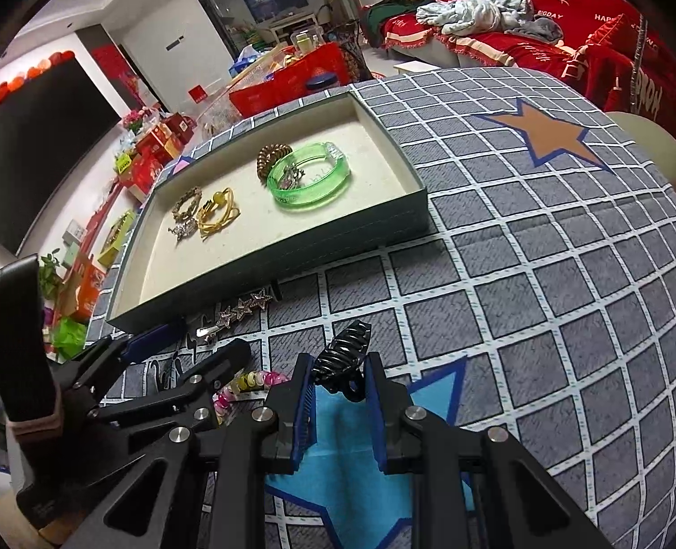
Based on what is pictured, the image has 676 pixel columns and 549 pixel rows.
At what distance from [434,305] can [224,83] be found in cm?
96.5

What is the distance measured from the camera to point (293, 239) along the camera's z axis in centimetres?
16.3

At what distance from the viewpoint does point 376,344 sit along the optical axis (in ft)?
0.480

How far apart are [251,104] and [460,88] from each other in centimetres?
57.5

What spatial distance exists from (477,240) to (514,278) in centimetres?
3.5

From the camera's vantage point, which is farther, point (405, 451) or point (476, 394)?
point (476, 394)

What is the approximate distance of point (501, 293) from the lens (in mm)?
138

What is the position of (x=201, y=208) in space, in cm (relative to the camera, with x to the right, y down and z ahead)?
(-14.3, -7.2, 26.0)

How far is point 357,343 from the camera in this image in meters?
0.120

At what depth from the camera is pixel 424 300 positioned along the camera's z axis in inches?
5.96

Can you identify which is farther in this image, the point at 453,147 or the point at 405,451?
the point at 453,147

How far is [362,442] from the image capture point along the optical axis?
12.0 cm

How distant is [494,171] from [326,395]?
8.22 inches

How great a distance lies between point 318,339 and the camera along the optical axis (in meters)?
0.159

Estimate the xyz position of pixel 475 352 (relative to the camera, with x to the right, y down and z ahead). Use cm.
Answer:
(7.2, 4.0, 12.7)

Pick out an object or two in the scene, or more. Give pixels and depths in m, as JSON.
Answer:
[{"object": "grey checked cloth", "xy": [545, 256], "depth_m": 0.139}]

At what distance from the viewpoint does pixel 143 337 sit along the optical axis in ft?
0.540

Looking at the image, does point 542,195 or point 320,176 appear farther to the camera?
point 320,176
